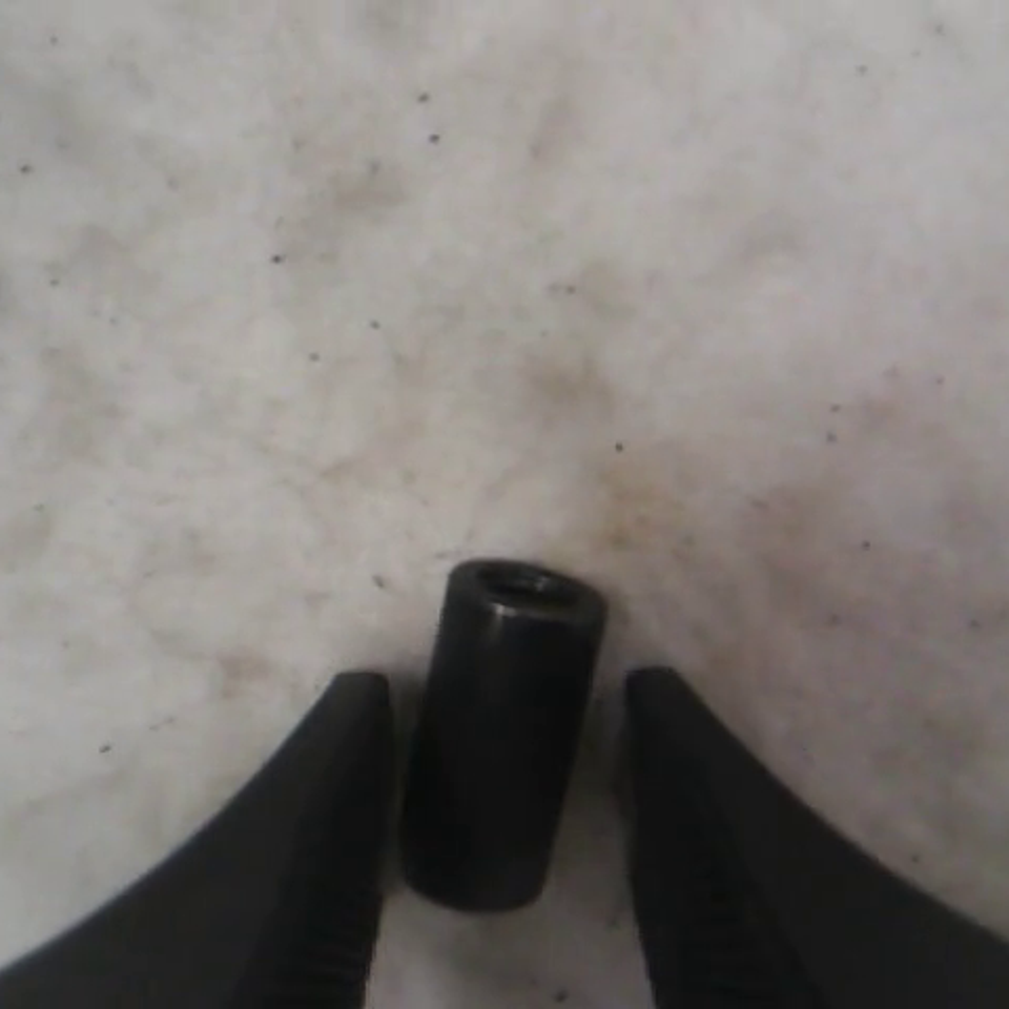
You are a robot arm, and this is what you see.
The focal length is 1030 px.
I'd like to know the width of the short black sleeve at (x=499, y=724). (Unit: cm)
1.7 cm
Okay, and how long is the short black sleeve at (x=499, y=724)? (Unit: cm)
3.7 cm
